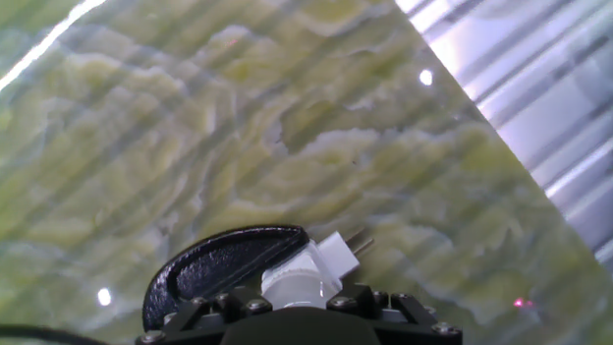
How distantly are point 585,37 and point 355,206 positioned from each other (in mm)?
204

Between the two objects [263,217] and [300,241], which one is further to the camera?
[263,217]

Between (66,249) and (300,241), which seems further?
(66,249)

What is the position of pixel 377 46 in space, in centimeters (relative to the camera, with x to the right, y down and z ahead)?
(5.1, -9.1, 32.0)

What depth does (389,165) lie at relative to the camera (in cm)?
32.3

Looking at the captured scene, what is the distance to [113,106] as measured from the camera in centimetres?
33.0

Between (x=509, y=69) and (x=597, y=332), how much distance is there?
200 millimetres

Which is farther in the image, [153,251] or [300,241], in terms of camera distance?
[153,251]

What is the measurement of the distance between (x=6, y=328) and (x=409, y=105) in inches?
13.65

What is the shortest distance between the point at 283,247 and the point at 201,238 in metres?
0.066

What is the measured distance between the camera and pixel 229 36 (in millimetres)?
324

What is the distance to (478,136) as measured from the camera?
319 millimetres

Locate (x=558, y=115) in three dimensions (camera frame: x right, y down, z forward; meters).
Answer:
(0.180, -0.041, 0.319)

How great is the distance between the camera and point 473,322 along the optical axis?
0.324 meters

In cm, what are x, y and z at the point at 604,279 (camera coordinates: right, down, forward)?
(21.4, 7.7, 31.9)

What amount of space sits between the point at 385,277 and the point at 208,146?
16.2cm

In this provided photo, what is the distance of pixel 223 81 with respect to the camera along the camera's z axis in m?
0.325

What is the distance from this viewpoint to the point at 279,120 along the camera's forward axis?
32.4 centimetres

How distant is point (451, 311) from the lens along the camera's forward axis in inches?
12.76

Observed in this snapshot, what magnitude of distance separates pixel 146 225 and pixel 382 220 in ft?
0.573

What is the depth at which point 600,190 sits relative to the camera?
319 mm
